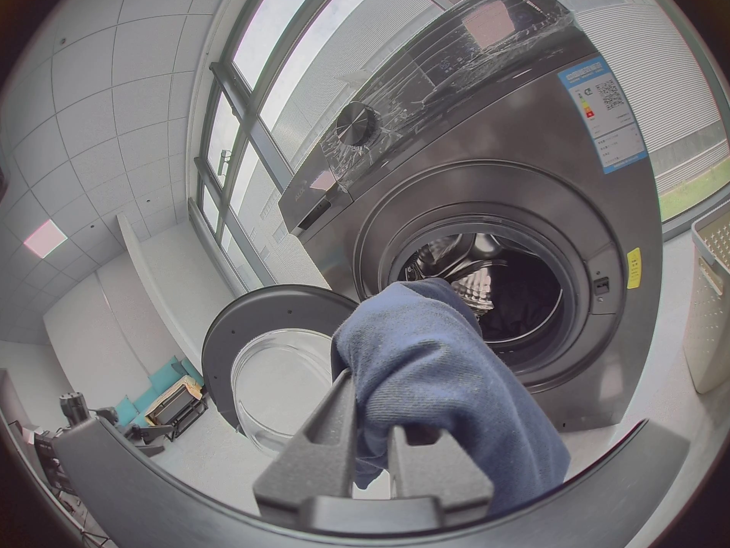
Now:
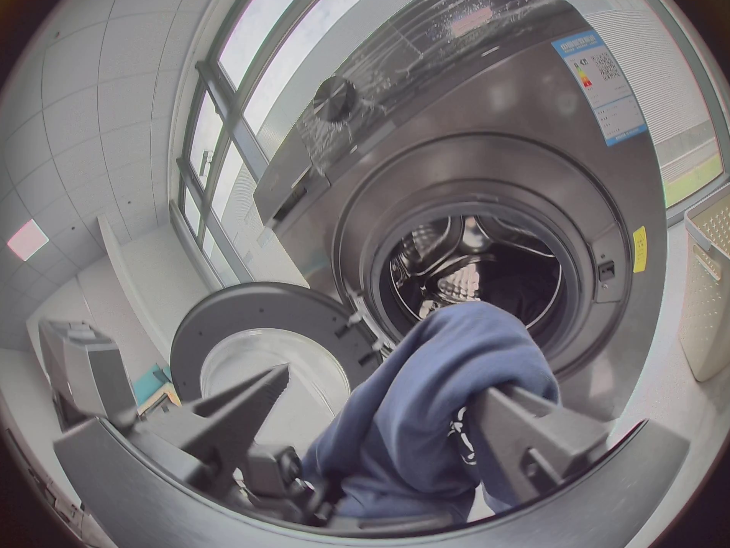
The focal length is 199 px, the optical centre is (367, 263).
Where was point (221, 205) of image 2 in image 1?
[238, 201]
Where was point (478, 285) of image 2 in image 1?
[490, 287]
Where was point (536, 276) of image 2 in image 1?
[543, 283]
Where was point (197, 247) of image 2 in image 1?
[215, 243]
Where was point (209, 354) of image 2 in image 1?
[240, 351]
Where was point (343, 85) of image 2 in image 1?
[363, 111]
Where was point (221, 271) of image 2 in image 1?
[239, 265]
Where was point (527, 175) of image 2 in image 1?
[529, 200]
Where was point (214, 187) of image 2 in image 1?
[232, 185]
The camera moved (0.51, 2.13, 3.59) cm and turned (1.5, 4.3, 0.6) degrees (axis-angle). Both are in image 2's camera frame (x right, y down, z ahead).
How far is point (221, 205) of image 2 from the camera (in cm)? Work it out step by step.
Match in image 1: (238, 201)
Lens distortion: too large to triangulate
Estimated depth ≈ 197.9 cm
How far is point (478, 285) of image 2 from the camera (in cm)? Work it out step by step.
Match in image 1: (490, 287)
Lens distortion: too large to triangulate
Estimated depth ≈ 51.9 cm
